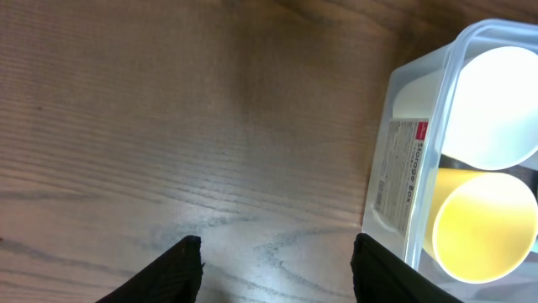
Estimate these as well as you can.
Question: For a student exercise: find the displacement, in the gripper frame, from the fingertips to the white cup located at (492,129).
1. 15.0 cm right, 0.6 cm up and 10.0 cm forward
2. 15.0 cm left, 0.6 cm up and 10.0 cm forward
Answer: 1. 15.0 cm right, 0.6 cm up and 10.0 cm forward

